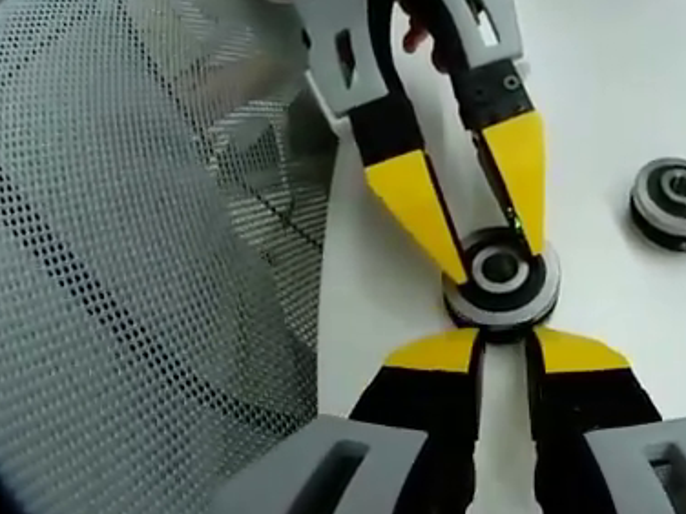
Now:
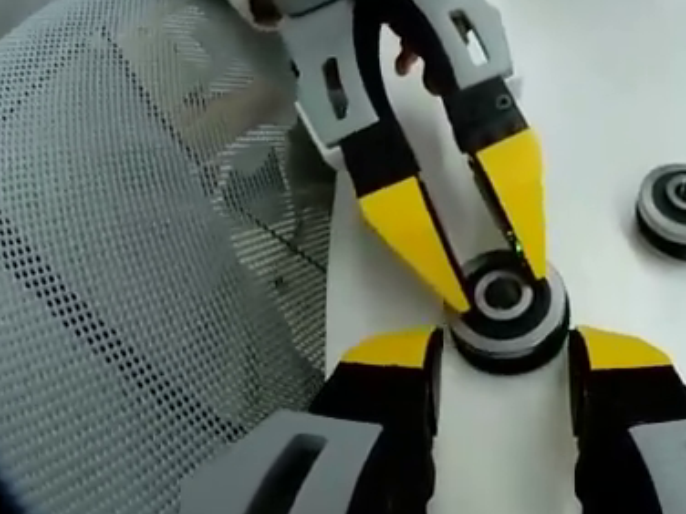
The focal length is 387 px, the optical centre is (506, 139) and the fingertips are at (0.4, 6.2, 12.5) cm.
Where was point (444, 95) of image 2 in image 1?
[452, 73]
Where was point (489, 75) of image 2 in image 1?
[499, 57]
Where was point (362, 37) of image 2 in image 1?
[375, 11]
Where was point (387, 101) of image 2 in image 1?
[397, 75]
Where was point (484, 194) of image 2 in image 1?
[487, 170]
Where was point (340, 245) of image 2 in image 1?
[338, 216]
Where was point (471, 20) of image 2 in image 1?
[485, 3]
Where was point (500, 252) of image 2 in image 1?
[499, 228]
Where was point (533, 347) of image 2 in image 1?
[524, 321]
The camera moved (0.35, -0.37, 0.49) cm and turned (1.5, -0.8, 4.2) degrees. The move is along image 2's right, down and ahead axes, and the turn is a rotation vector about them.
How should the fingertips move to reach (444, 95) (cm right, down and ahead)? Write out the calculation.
Same point in image 1: (452, 73)
Lens distortion: small
Without the rotation = (452, 73) rotated by (-1.5, 0.8, -4.2) degrees = (453, 87)
Shift in x = 453 - 444 = 9 px, too small to triangulate
Depth by eye ≈ 13.8 cm
Right of the camera = (x - centre x) * depth / focal length = (444 - 506) * 13.8 / 387 = -2.2 cm
Down from the camera = (y - centre y) * depth / focal length = (95 - 139) * 13.8 / 387 = -1.6 cm
From the fingertips = (right, down, depth) - fingertips = (-2.2, -1.6, 13.8) - (0.4, 6.2, 12.5) = (-2.6, -7.8, 1.3) cm
Between the fingers? no
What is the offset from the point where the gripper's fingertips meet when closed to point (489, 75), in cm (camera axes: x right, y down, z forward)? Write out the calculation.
Same point in image 1: (499, 57)
Lens distortion: small
Without the rotation = (499, 57) rotated by (-1.5, 0.8, -4.2) degrees = (499, 68)
Shift in x = 499 - 489 = 10 px
Pixels from centre = 499 - 506 = -7 px
Depth = (focal length * move right - pixels from centre * move ahead) / shift = (387 * 0.35 - (-7) * 0.49) / 10 = (135.45 - (-3.43)) / 10 = 138.88 / 10 = 13.9 cm
Right of the camera = (x - centre x) * depth / focal length = (489 - 506) * 13.9 / 387 = -0.6 cm
Down from the camera = (y - centre y) * depth / focal length = (75 - 139) * 13.9 / 387 = -2.3 cm
From the fingertips = (right, down, depth) - fingertips = (-0.6, -2.3, 13.9) - (0.4, 6.2, 12.5) = (-1.0, -8.5, 1.4) cm
Between the fingers? no
